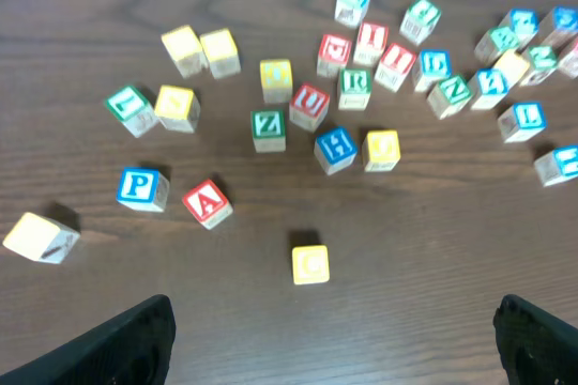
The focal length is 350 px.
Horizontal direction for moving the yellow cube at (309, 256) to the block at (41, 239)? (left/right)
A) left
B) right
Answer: A
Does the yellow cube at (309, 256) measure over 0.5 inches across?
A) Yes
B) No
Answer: A
